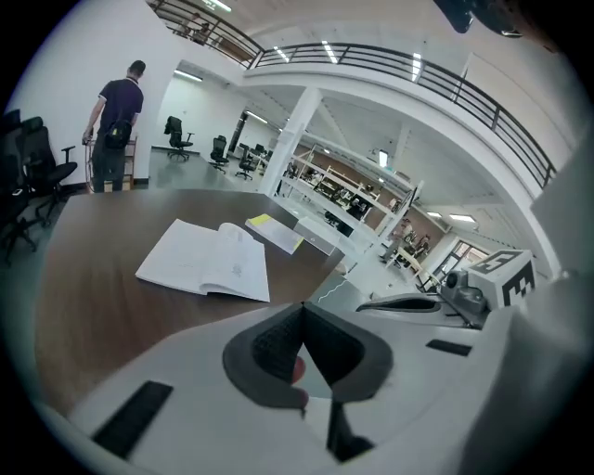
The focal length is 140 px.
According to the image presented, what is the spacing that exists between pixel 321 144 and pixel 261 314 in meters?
2.781

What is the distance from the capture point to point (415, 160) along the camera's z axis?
2.557 meters

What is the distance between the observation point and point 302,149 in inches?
192.77

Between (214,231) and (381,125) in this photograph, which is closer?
(214,231)

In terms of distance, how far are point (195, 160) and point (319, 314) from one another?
5271 millimetres

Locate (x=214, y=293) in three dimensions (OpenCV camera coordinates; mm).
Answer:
(-215, 150, 311)

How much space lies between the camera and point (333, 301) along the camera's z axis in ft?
5.157

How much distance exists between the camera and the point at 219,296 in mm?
312

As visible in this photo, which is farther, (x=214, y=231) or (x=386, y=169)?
(x=386, y=169)

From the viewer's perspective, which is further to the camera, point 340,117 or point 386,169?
point 340,117

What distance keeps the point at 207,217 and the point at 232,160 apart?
5.785 metres

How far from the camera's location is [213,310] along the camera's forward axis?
27.5cm

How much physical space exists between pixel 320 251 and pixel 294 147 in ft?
7.408

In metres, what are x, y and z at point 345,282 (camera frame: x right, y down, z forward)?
(0.719, 0.740, 2.050)

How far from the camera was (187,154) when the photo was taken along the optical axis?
125.22 inches

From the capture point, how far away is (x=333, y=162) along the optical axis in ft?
17.261

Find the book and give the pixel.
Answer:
(206,260)

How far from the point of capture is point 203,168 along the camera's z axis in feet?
10.741
